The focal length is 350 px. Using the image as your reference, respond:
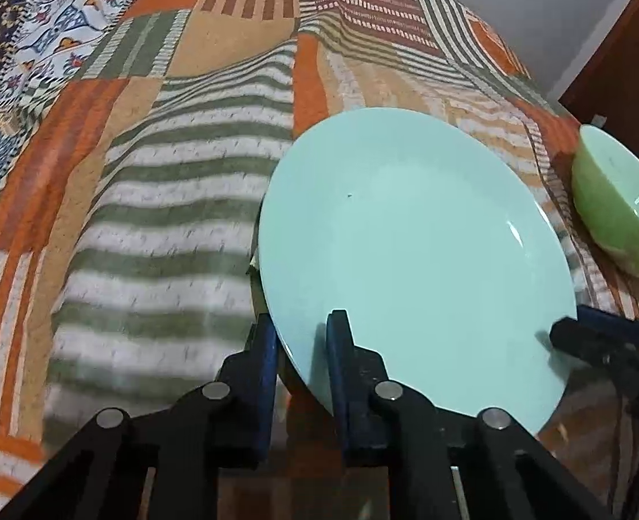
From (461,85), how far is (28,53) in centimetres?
56.9

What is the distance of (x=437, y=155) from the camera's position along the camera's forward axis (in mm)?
181

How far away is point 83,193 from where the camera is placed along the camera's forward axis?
177 mm

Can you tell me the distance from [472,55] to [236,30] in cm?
32.6

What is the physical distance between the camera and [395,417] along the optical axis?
73mm

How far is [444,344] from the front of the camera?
14.2cm

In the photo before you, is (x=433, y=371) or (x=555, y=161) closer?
(x=433, y=371)

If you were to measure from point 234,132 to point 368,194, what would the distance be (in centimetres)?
7.3

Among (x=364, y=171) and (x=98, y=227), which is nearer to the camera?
(x=98, y=227)

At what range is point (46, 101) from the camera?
0.799 ft

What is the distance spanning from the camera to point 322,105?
190 millimetres

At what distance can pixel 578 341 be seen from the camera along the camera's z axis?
0.449 feet

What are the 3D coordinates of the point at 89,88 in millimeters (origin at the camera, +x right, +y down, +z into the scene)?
(-201, -146, 231)

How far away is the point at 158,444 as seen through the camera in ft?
0.210

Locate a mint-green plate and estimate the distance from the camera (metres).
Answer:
[413, 258], 0.156 metres

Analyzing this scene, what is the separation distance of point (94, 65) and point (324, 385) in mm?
342

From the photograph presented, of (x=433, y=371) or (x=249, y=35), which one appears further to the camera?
(x=249, y=35)

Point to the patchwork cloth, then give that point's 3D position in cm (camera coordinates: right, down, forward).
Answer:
[168,183], at (-7.0, -3.5, 15.0)

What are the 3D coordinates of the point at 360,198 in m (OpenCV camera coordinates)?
(0.019, -0.027, 0.156)
